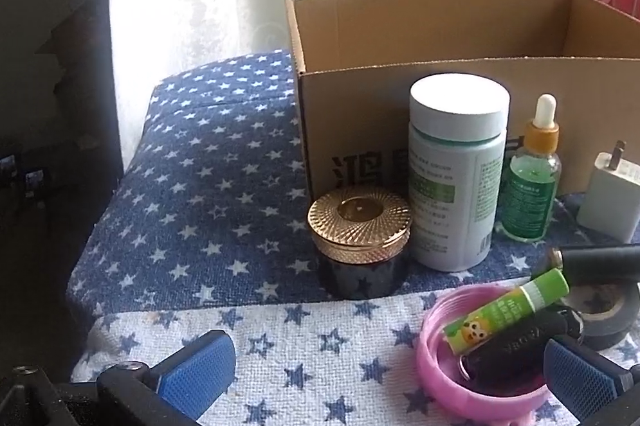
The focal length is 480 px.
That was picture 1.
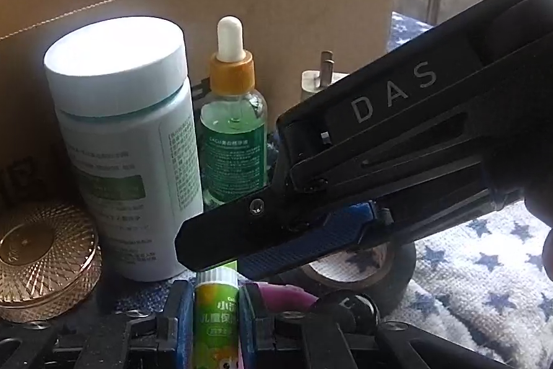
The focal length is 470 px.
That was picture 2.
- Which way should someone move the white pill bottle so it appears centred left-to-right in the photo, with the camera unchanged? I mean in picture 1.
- left
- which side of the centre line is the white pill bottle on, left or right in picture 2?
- left
